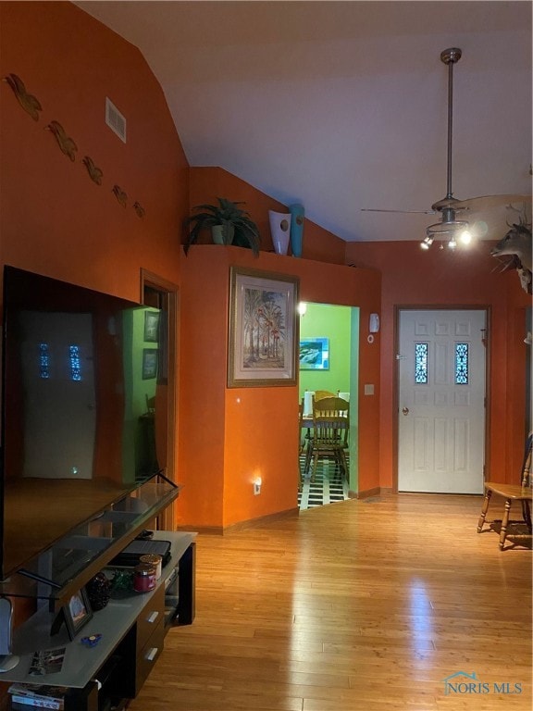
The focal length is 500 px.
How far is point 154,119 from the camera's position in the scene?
3348mm

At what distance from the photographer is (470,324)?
530 cm

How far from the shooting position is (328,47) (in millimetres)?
2975

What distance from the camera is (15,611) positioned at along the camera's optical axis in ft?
6.04

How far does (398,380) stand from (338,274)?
137cm

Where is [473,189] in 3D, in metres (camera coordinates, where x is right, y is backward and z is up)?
(1.82, -4.41, 1.46)

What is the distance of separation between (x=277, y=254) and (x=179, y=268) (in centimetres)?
87

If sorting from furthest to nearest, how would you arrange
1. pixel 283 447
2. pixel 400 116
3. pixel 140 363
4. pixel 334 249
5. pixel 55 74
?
pixel 334 249
pixel 283 447
pixel 400 116
pixel 140 363
pixel 55 74

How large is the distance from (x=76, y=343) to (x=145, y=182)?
1708 millimetres

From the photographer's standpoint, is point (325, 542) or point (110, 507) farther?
point (325, 542)

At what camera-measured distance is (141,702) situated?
2.11 meters

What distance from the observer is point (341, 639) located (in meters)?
2.59

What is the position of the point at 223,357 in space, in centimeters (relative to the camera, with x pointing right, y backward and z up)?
(-34, -399, -2)

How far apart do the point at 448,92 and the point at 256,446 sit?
116 inches

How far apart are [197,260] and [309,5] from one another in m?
1.95

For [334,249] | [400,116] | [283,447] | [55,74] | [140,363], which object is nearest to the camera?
[55,74]

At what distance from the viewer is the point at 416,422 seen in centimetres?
533

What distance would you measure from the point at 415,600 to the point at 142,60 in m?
3.70

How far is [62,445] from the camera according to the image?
5.71ft

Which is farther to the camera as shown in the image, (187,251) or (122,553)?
(187,251)

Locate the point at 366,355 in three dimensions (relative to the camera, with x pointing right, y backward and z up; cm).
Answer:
(104, -520, 0)

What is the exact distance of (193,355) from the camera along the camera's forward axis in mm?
4031
